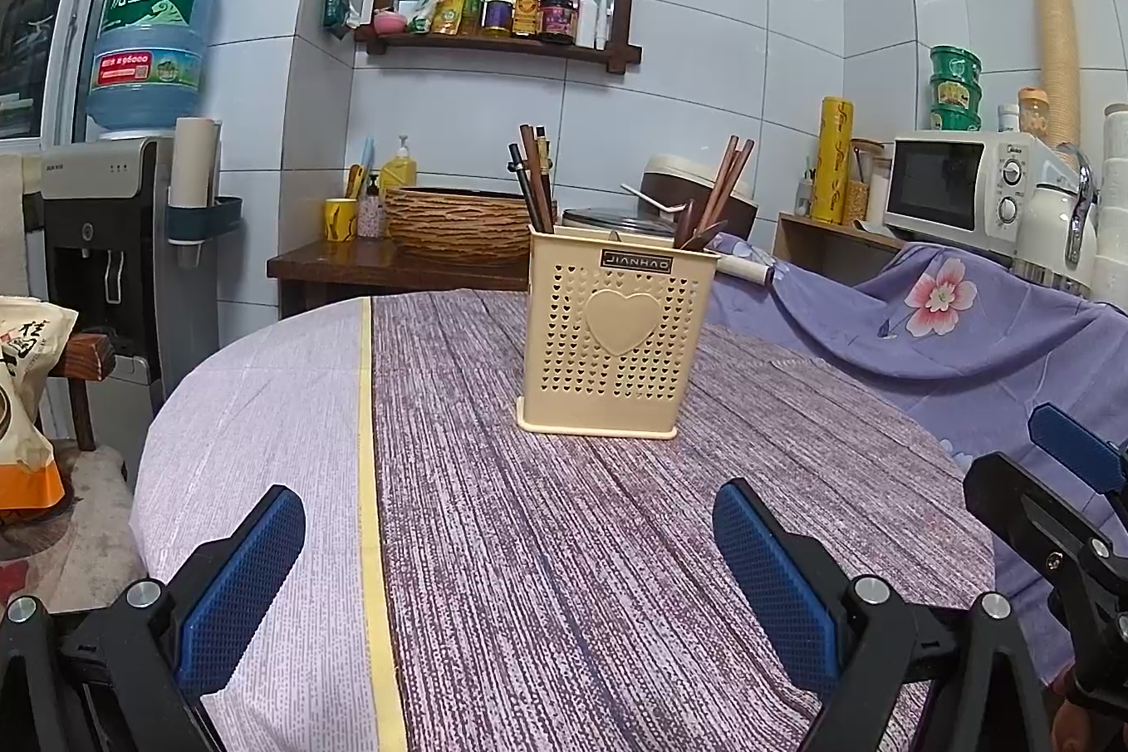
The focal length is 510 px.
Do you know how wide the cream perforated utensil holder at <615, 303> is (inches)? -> ~5.2 in.
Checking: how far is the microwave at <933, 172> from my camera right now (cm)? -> ~79.3 cm.
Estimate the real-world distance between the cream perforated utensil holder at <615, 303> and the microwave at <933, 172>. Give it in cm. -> ~102.0 cm.
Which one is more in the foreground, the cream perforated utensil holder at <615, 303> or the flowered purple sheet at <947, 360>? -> The cream perforated utensil holder.
